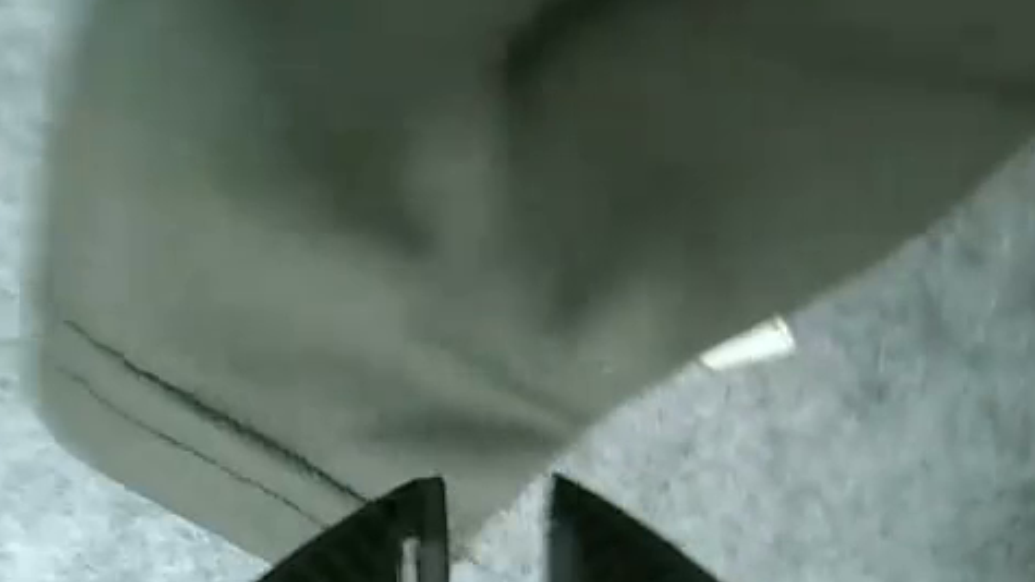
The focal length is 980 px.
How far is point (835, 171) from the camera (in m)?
0.159
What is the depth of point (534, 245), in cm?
15.8
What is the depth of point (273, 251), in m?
0.154
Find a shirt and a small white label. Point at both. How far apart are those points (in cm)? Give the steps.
Shirt: pixel (465, 144), depth ≈ 15.1 cm
Small white label: pixel (746, 347), depth ≈ 17.5 cm
Gap across the image ≈ 5.8 cm
Depth gap = 17.5 - 15.1 = 2.4 cm
Distance = sqrt(gap across the image^2 + depth gap^2) = sqrt(5.8^2 + 2.4^2) = 6.3 cm
